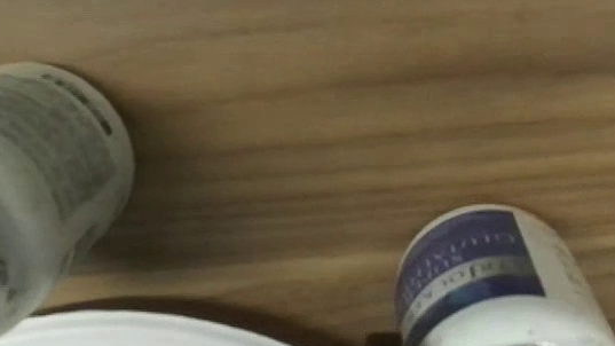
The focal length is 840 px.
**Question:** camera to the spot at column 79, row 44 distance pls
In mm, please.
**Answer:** approximately 211 mm

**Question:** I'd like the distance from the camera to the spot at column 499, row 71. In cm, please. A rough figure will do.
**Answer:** approximately 20 cm

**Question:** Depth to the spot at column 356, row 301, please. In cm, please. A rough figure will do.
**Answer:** approximately 22 cm

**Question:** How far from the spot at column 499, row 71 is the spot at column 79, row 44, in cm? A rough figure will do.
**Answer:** approximately 10 cm

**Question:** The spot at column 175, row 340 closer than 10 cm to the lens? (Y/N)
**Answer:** N

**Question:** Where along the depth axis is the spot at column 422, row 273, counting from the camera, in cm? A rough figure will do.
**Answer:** approximately 18 cm

